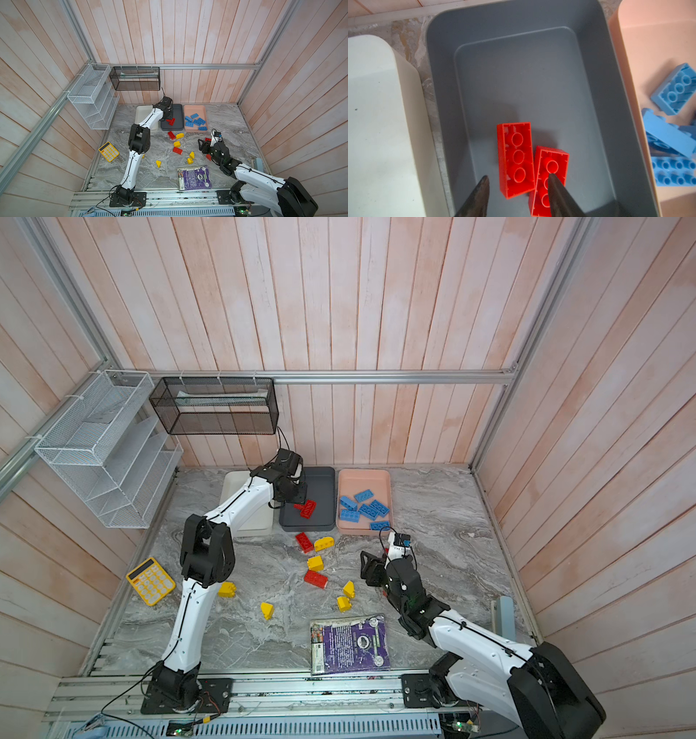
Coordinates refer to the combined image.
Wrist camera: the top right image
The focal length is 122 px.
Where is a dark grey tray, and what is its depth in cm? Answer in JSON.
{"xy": [517, 75], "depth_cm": 16.0}
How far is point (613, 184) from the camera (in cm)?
15.5
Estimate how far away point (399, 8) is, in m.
0.18
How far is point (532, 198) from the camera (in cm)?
13.0
